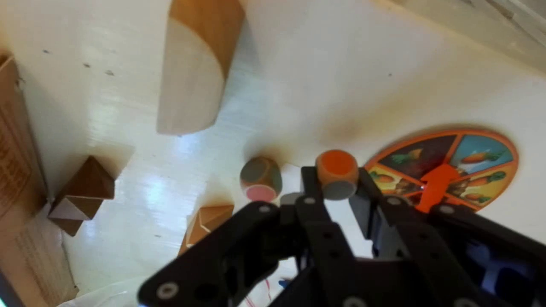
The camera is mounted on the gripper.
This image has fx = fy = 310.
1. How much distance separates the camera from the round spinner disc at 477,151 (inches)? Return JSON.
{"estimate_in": 6.5}
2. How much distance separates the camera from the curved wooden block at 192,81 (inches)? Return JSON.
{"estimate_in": 4.5}
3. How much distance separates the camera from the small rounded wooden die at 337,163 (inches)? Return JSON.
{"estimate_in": 5.9}
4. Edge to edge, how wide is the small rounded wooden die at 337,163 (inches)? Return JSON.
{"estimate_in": 0.8}
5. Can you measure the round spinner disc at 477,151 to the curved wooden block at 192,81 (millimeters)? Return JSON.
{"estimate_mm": 148}
